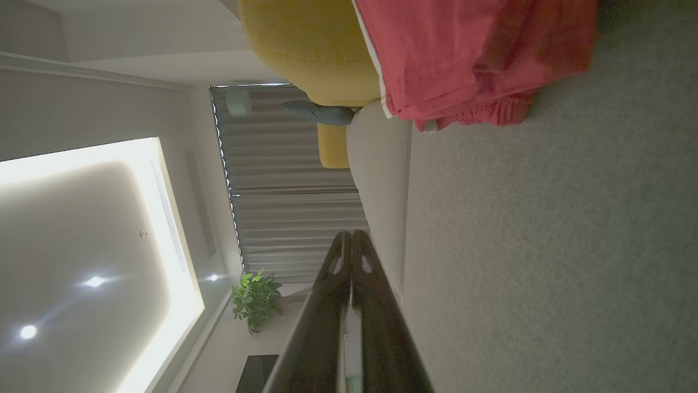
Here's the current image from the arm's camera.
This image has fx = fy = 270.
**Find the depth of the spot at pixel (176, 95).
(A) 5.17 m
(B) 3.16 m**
(B) 3.16 m

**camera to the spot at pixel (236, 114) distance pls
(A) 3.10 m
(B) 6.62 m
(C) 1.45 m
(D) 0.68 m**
(A) 3.10 m

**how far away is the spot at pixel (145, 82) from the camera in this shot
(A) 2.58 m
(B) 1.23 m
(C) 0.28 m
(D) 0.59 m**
(A) 2.58 m

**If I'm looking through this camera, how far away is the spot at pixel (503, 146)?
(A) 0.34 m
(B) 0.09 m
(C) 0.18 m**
(C) 0.18 m

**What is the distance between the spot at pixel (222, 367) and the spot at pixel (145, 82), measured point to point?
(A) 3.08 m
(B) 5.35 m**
(A) 3.08 m

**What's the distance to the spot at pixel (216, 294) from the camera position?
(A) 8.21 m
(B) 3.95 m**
(B) 3.95 m

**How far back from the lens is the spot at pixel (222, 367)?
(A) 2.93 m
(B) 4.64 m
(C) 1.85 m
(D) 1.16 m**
(A) 2.93 m

